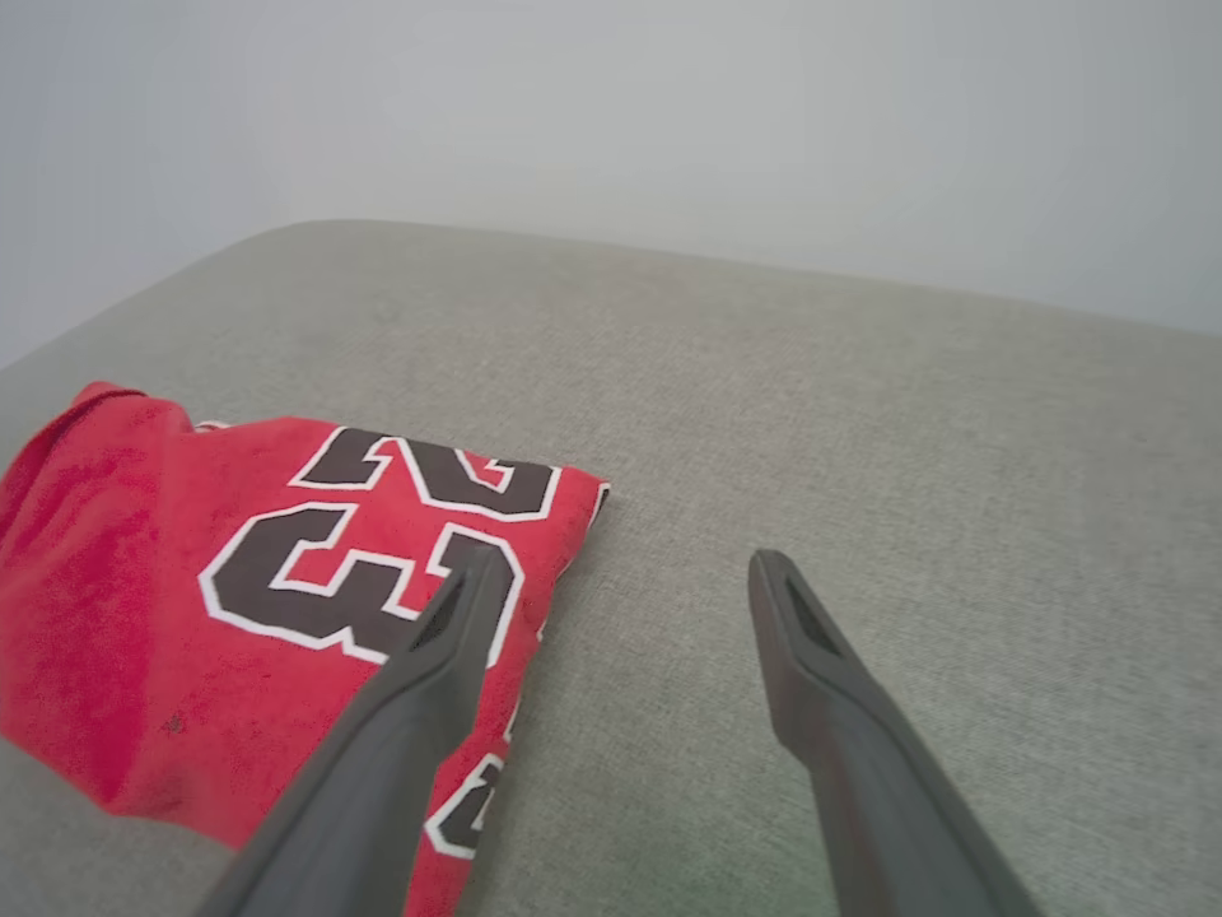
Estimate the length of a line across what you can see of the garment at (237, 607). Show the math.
True size ≈ 12.2 cm
Edge pixels: (165, 819), (302, 419)
Size in pixels = √((302 − 165)² + (819 − 419)²) = 423 px
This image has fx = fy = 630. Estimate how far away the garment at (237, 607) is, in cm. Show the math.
Depth = focal length × true size ÷ size in pixels = 630 × 12.2 ÷ 423 = 18.2 cm
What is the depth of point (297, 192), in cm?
90.6
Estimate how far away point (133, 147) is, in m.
0.826
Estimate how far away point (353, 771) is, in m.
0.067
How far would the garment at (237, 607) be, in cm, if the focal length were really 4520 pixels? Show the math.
Depth = focal length × true size ÷ size in pixels = 4520 × 12.2 ÷ 423 = 130.4 cm
